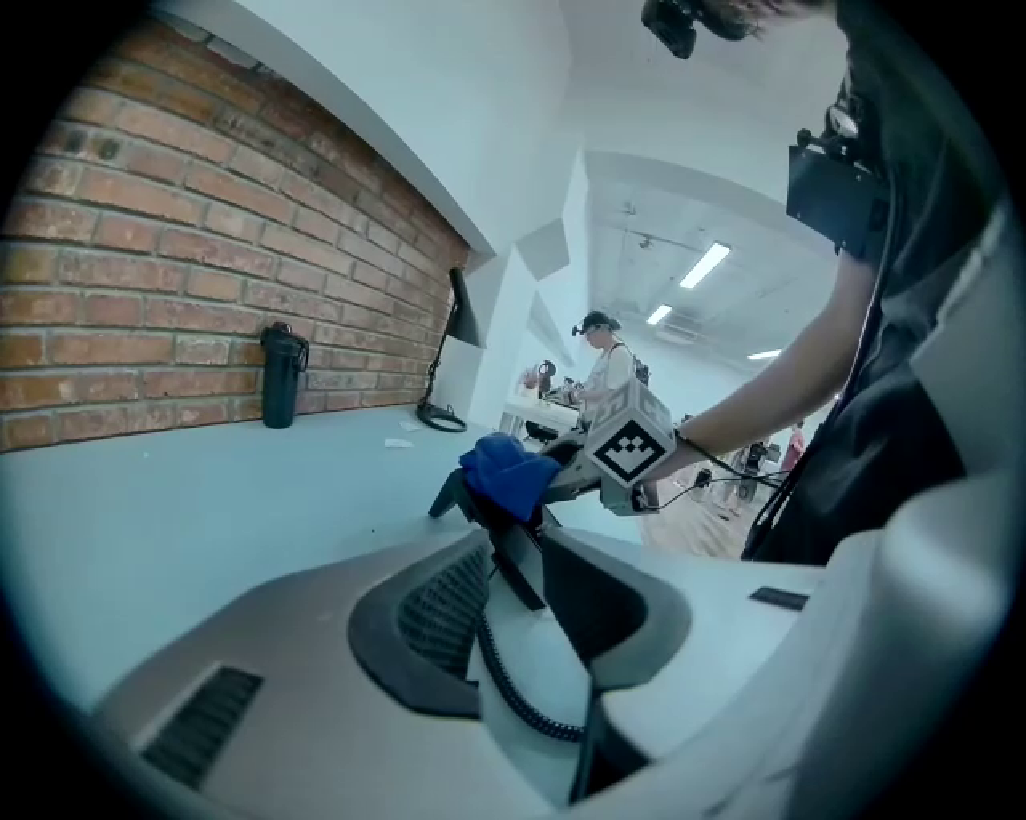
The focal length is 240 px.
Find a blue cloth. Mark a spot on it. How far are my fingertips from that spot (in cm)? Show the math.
Where the fingertips would meet: at (530, 519), depth ~ 11.0 cm
Blue cloth: at (507, 474), depth ~ 29.3 cm
Forward = object depth - fingertip depth = 29.3 - 11.0 = 18.3 cm
Right of the fingertips ~ -1.6 cm
Down from the fingertips ~ 3.0 cm
Total distance = sqrt(forward**2 + right**2 + down**2) = sqrt(18.3**2 + (-1.6)**2 + 3.0**2) = 18.6 cm
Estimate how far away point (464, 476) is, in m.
0.30
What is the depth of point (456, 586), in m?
0.08
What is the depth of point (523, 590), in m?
0.23
